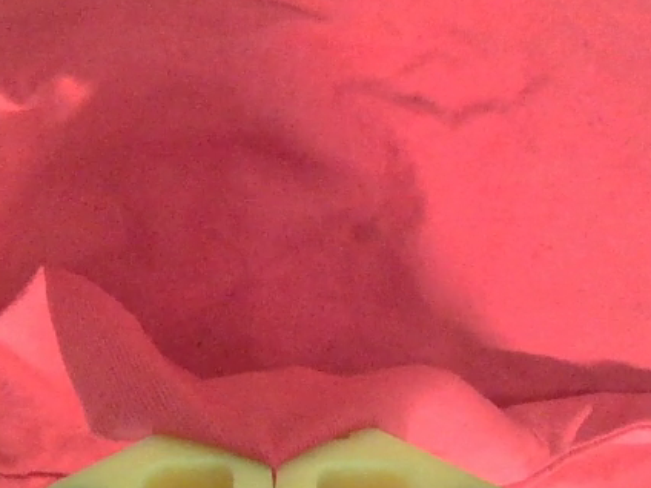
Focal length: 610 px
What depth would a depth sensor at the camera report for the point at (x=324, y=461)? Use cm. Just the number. 7.4
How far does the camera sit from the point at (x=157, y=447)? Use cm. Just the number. 7.4
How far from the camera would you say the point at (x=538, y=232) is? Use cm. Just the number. 24.7
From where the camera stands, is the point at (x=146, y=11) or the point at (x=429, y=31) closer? point at (x=146, y=11)
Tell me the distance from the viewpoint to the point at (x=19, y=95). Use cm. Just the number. 15.8
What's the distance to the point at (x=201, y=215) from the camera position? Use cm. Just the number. 18.8
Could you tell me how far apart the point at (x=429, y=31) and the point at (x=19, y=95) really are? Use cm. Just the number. 13.3
